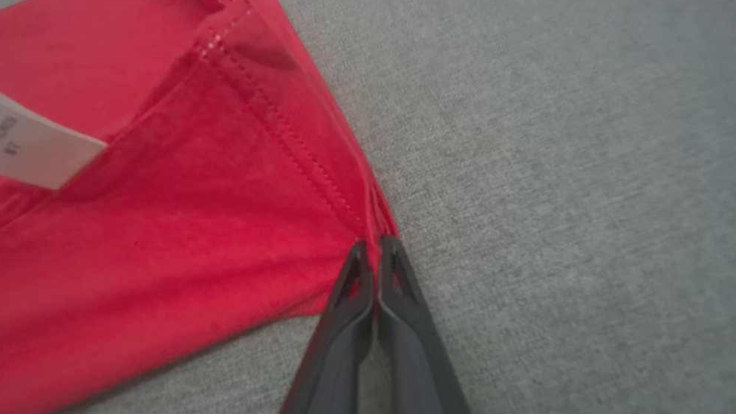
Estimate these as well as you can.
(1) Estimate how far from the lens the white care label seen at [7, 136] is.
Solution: 96 millimetres
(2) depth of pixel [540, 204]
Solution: 97 millimetres
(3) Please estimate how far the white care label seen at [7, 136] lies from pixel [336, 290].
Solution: 98 millimetres
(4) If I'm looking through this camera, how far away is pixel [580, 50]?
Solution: 115 millimetres
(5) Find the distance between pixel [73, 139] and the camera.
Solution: 106 millimetres
